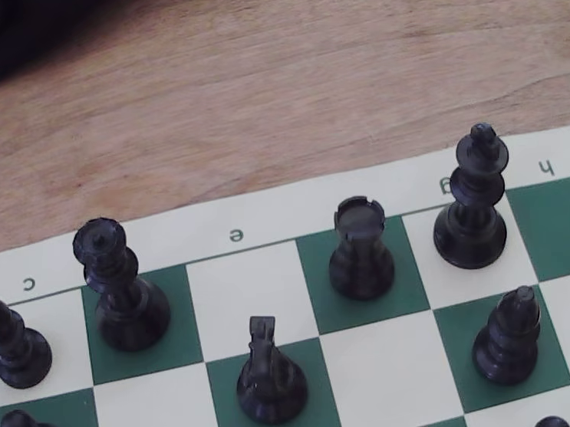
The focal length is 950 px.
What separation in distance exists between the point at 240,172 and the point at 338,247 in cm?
5.7

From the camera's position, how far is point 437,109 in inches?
13.35

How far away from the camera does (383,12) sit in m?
0.366

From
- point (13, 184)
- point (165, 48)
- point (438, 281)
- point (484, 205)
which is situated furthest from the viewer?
point (165, 48)

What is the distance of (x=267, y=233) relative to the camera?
0.316 meters

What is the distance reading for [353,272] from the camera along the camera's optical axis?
29.3 centimetres

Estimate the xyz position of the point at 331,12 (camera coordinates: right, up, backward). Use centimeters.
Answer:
(1.8, 8.0, -36.8)

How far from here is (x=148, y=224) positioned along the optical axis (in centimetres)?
32.1

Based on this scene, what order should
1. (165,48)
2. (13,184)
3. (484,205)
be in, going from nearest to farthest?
(484,205), (13,184), (165,48)

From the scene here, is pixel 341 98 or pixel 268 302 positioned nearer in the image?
pixel 268 302

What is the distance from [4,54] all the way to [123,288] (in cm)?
13.0

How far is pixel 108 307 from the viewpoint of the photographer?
0.941ft

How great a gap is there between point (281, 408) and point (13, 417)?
0.079m

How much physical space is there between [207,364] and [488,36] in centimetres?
16.8

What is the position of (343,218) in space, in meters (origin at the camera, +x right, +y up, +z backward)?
(0.017, -0.002, -0.282)

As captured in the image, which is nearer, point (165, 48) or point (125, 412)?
point (125, 412)

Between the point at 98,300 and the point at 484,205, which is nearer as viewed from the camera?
the point at 484,205

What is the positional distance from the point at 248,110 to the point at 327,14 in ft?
0.183

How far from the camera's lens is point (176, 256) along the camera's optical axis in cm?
31.3

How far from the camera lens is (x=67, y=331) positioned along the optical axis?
0.990ft

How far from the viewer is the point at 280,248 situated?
12.28 inches

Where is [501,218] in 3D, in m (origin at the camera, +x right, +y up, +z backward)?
(0.070, -0.001, -0.302)

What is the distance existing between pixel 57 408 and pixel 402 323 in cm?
11.2
